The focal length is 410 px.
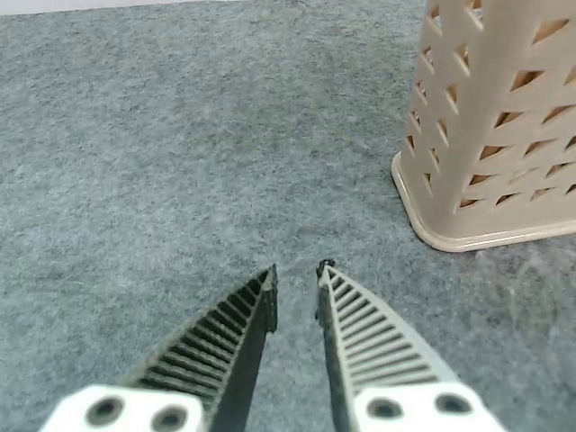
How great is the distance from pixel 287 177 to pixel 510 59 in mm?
137

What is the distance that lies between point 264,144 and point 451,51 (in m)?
0.134

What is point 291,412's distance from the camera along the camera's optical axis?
161 millimetres

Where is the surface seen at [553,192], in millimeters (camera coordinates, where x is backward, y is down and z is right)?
(-174, -10, 113)

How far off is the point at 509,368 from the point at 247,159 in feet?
0.564

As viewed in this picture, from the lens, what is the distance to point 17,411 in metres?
0.168

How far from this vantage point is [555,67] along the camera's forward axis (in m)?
0.120

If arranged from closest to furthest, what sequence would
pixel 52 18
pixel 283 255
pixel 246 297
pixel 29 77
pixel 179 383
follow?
pixel 179 383 < pixel 246 297 < pixel 283 255 < pixel 29 77 < pixel 52 18

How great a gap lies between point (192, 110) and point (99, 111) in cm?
6.8

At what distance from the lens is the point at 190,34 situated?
0.346 meters

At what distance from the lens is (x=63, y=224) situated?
22.8 cm

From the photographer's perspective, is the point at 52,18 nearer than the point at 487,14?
No

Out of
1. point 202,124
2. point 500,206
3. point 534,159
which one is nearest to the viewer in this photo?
point 534,159

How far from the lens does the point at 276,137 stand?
0.260 meters

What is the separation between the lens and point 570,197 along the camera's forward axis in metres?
0.179

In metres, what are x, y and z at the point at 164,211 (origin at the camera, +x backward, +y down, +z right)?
(-0.229, -0.002, -0.070)

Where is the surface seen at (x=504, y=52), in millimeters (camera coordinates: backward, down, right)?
(-120, -48, 64)

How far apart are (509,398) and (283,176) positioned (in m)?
0.152

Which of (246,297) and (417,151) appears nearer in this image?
(246,297)

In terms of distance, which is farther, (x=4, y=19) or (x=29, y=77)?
(x=4, y=19)

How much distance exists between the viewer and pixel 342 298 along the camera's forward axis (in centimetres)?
10.9

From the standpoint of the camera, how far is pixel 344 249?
20.4 cm

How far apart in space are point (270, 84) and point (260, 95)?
15mm
